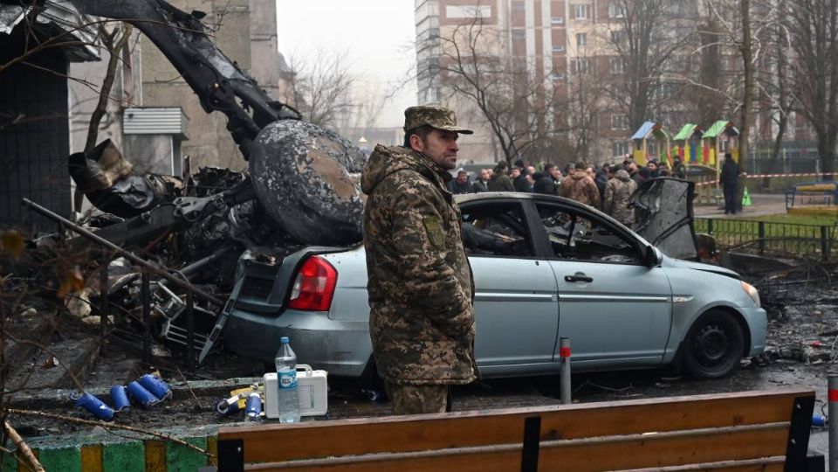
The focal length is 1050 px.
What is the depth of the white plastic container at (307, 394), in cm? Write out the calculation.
Endpoints: (263, 389), (328, 389)
Real span ≈ 34.2 cm
Apparent span = 328 - 263 = 65 px
Distance = focal length · real span / apparent span = 1050 · 34.2 / 65 = 552.5 cm
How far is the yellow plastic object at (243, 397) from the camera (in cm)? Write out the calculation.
Endpoints: (230, 396), (264, 388)
Real span ≈ 20.6 cm
Apparent span = √((264 - 230)² + (396 - 388)²) = 35 px
Distance = focal length · real span / apparent span = 1050 · 20.6 / 35 = 618.0 cm
